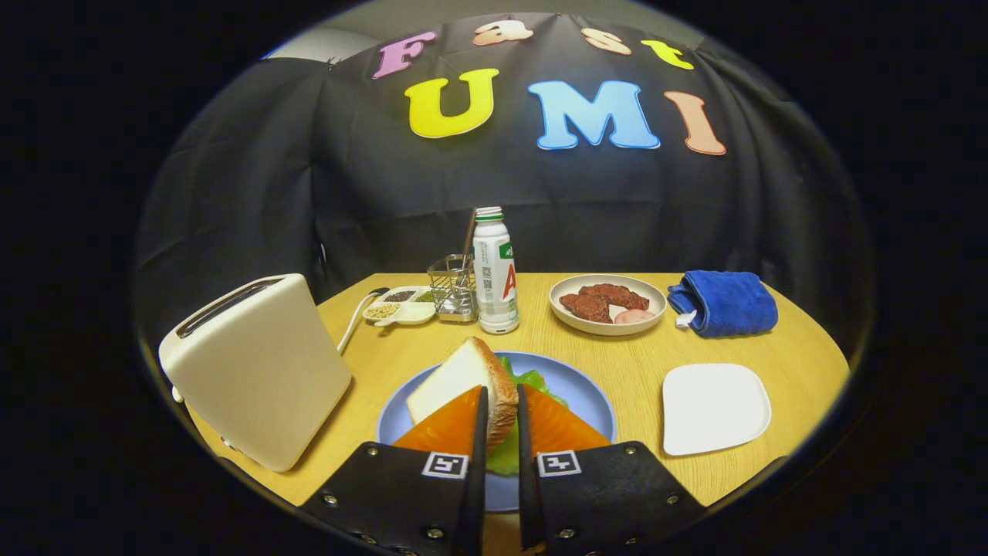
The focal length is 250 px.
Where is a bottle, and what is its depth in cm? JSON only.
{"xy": [494, 270], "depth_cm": 33.9}
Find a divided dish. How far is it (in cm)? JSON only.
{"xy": [401, 307], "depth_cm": 45.5}
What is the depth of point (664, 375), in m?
0.23
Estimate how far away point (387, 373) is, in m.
0.29
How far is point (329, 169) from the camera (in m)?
0.67
